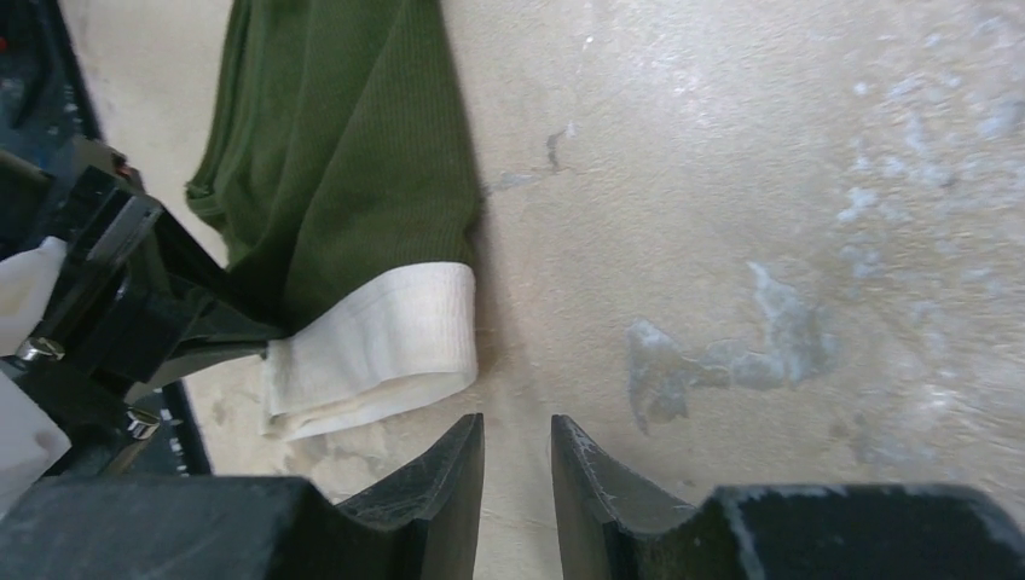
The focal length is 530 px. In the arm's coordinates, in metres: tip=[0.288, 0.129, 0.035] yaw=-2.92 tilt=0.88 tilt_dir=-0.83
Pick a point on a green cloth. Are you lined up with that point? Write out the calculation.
Green cloth: pixel (336, 192)
Where the gripper would land if lowered straight down: (561, 405)
Offset right in the picture ~ -0.086 m
Offset up in the picture ~ 0.076 m
Picture right, in the arm's axes = (cos(yaw), sin(yaw)) = (cos(-2.92), sin(-2.92)) = (-0.976, -0.220)
Picture up, in the arm's axes = (-sin(yaw), cos(yaw)) = (0.220, -0.976)
Move = offset right * picture right + offset up * picture up = -0.086 * (-0.976, -0.220) + 0.076 * (0.220, -0.976) = (0.101, -0.055) m
Goal = tip + move = (0.288, 0.129) + (0.101, -0.055) = (0.389, 0.074) m
Length of the move = sqrt(0.101**2 + (-0.055)**2) = 0.115 m
Lined up (within 0.02 m)? 0.115 >= 0.02, so no
